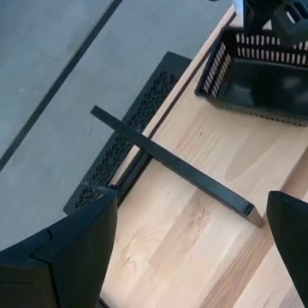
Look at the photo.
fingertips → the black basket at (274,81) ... 34.8 centimetres.
